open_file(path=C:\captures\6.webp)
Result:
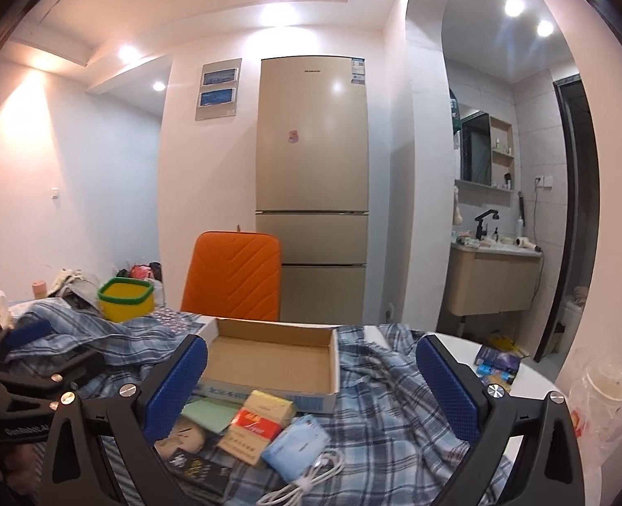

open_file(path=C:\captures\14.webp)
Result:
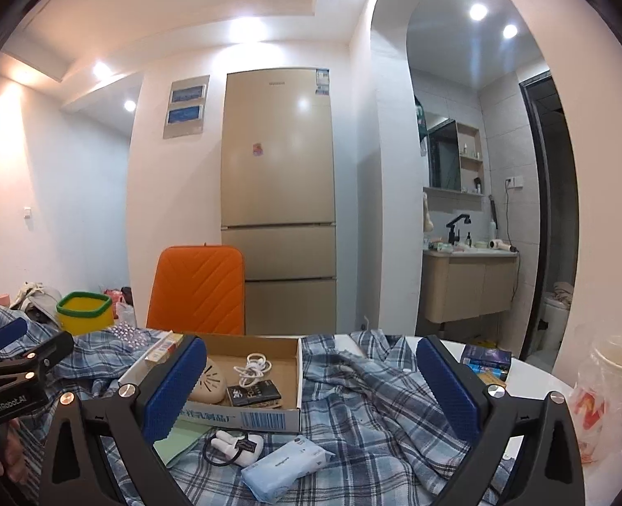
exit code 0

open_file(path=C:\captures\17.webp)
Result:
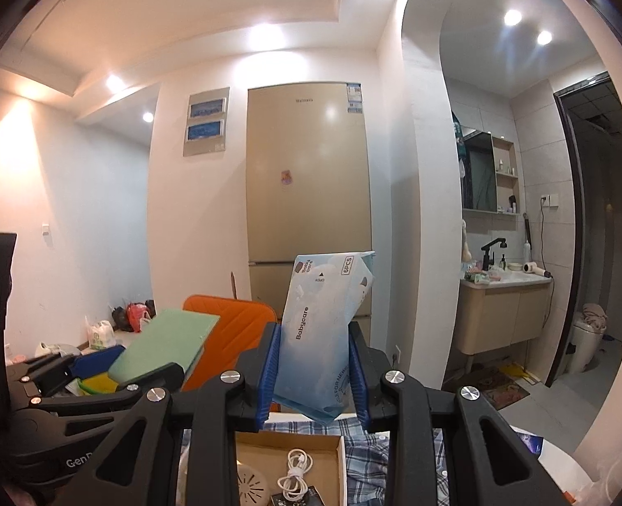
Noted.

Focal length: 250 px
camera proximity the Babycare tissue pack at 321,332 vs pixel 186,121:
The Babycare tissue pack at 321,332
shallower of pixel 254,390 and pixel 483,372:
Pixel 254,390
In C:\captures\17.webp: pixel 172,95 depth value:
1439 mm
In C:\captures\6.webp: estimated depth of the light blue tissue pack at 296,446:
199 mm
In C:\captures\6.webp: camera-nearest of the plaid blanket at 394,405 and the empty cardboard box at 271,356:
The plaid blanket
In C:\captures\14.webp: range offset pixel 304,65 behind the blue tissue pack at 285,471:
1336 mm
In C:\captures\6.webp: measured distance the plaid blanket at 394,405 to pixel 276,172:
1024 mm
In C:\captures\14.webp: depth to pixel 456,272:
1250 mm
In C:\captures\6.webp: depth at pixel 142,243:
2914 mm
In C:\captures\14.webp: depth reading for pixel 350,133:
1586 mm
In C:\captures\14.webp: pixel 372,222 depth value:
1357 mm
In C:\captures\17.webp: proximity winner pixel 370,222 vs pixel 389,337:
Pixel 370,222
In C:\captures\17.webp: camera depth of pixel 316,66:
1411 mm
